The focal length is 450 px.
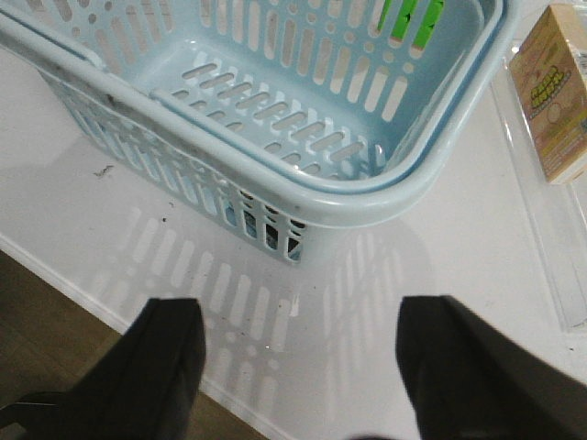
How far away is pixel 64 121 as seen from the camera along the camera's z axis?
0.432 metres

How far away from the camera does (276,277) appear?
14.91 inches

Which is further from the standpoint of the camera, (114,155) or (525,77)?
(525,77)

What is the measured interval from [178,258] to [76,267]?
80 millimetres

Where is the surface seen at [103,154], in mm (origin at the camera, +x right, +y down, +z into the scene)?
(-173, -51, 419)

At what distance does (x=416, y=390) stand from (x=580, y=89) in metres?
0.399

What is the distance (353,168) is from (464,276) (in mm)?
137

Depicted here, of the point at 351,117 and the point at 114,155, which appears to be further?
the point at 351,117

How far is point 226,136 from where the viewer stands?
0.218 m

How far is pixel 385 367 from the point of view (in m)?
0.353

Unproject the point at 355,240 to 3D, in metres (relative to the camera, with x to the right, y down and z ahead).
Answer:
(0.057, 0.028, 0.400)

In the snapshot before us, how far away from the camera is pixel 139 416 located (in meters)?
0.074

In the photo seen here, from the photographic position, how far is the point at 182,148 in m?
0.226

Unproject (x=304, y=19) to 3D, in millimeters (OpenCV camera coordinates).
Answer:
(12, -165, 395)

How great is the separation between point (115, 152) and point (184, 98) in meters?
0.096

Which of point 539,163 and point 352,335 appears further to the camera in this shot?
point 539,163

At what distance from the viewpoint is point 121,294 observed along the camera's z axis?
0.361 metres

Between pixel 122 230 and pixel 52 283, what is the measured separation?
6.6cm

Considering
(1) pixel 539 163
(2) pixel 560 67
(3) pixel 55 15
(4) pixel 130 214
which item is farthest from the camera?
(1) pixel 539 163

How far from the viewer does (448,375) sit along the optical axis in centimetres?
8.6

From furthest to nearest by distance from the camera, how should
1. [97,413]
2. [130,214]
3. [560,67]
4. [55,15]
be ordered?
[560,67] > [130,214] > [55,15] > [97,413]

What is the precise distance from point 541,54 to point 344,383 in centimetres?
36.5

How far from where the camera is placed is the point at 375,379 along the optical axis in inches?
13.72
